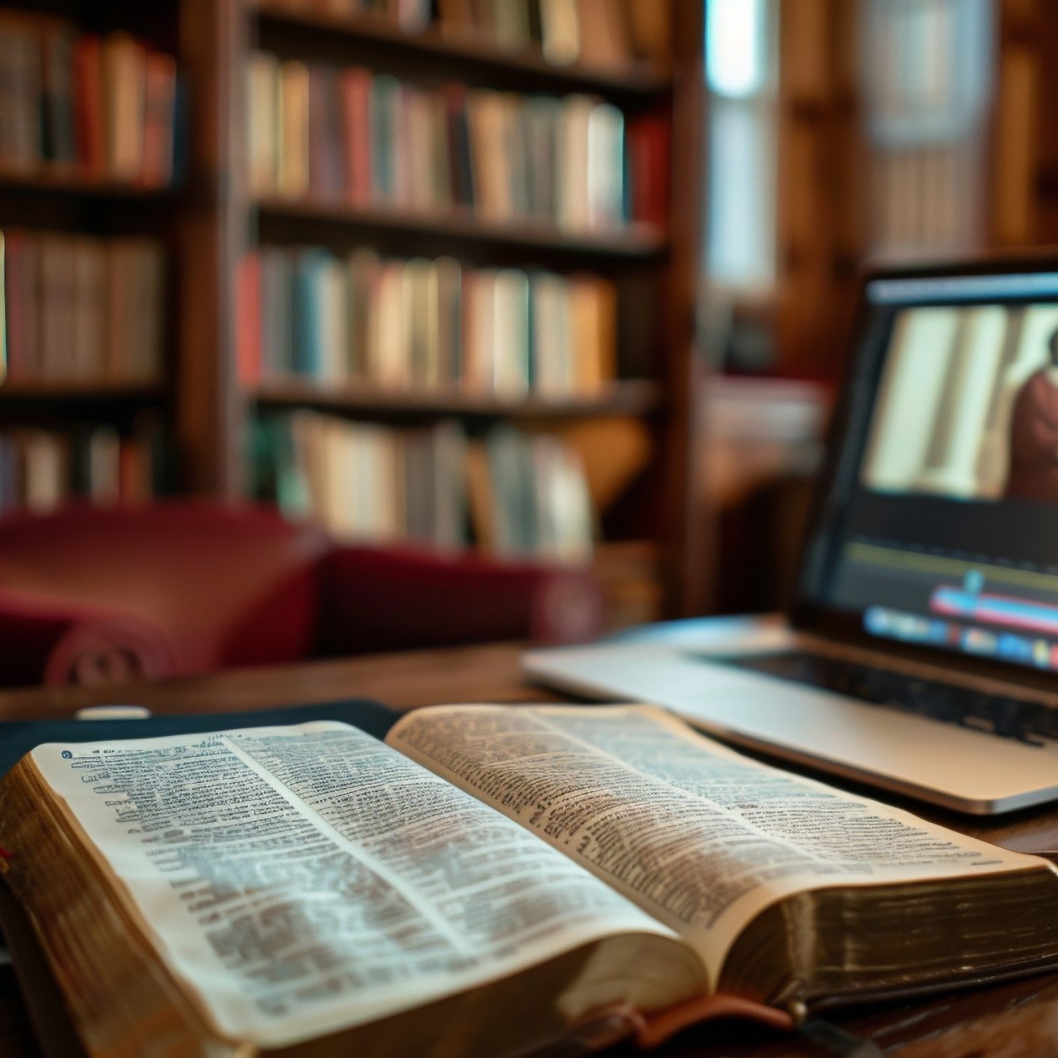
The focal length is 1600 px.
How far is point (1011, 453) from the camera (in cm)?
78.0
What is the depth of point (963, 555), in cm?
78.9
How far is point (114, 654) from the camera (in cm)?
110.7
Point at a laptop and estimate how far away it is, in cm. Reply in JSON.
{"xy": [1039, 526], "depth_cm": 75.7}
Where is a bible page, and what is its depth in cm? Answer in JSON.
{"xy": [683, 813], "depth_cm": 50.7}
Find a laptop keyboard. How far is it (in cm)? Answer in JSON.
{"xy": [932, 697], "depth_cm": 72.4}
